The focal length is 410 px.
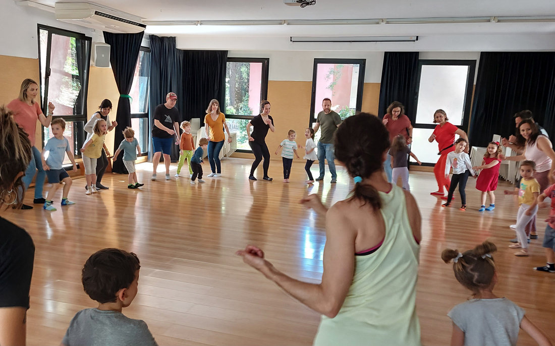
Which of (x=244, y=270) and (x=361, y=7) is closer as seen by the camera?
(x=244, y=270)

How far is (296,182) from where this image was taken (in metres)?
7.64

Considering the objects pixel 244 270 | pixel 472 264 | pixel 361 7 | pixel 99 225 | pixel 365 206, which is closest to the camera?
pixel 365 206

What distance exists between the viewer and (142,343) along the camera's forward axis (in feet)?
4.37

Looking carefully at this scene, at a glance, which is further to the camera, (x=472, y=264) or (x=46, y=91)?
(x=46, y=91)

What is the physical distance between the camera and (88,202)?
545cm

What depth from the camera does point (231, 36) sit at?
9297mm

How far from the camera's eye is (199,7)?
626 centimetres

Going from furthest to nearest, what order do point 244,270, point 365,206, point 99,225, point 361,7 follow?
point 361,7 → point 99,225 → point 244,270 → point 365,206

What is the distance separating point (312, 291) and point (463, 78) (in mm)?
9417

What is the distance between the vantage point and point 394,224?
1087 millimetres

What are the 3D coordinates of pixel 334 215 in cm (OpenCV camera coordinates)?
(15, 11, 105)

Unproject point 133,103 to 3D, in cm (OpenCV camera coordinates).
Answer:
(-306, -148, 876)

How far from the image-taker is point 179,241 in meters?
4.12

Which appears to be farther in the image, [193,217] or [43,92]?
[43,92]

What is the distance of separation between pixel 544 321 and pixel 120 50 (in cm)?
746

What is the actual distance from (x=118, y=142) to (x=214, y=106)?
1.96 metres

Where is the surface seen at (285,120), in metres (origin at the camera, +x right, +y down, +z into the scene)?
(0.19, -1.29, 10.09)

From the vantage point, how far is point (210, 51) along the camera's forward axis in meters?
9.95

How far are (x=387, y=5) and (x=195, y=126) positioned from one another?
5.65m

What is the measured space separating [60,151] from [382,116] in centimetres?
664

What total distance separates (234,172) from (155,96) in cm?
256

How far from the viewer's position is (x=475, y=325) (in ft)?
5.61
